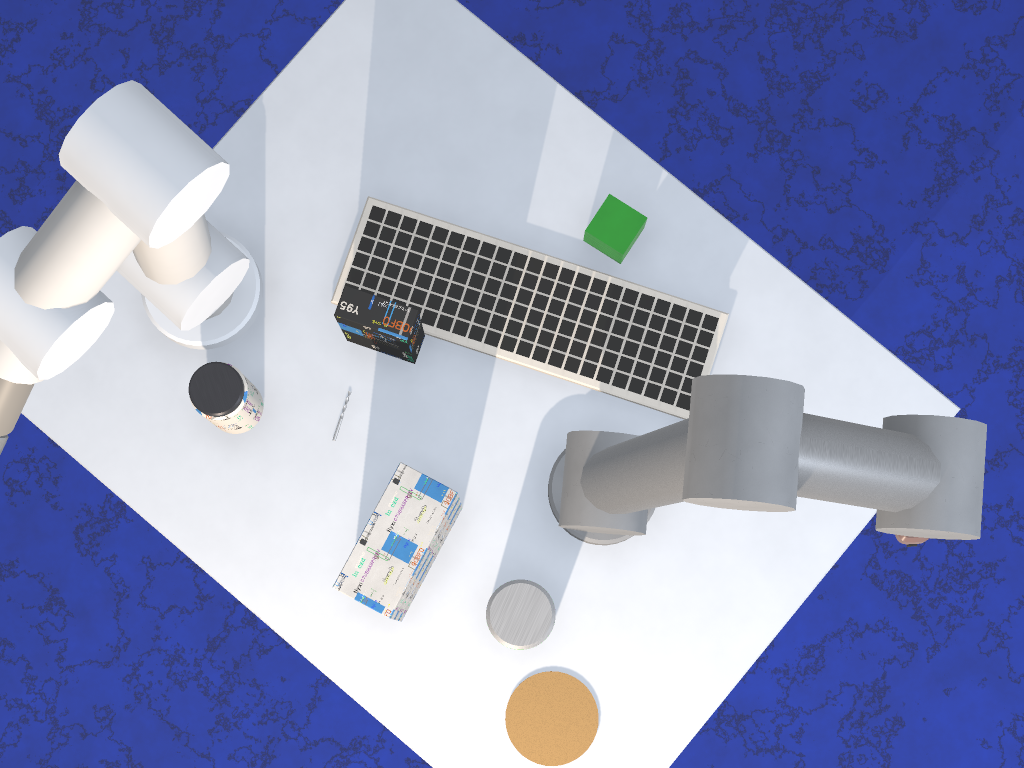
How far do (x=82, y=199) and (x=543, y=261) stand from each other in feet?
2.013

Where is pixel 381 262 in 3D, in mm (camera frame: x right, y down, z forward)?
(-148, -138, 2103)

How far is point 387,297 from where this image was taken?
209.7cm

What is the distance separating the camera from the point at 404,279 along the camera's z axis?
2100 mm

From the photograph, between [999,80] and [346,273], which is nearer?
[346,273]

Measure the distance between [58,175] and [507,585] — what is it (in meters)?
1.396

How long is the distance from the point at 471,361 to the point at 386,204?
205mm

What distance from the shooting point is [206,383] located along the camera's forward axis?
194.6cm

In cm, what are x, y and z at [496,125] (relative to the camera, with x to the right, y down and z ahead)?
(-1.8, -30.0, 214.3)

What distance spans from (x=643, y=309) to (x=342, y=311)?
1.186 ft

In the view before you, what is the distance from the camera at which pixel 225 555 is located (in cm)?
207.2

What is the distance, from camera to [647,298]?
2097mm

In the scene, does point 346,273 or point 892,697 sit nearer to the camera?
point 346,273

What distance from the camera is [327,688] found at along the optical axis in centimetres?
289.2

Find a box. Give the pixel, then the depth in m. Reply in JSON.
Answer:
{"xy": [380, 324], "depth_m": 1.944}

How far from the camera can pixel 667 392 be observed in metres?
2.082

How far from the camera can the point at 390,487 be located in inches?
73.71

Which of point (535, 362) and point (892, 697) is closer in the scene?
point (535, 362)
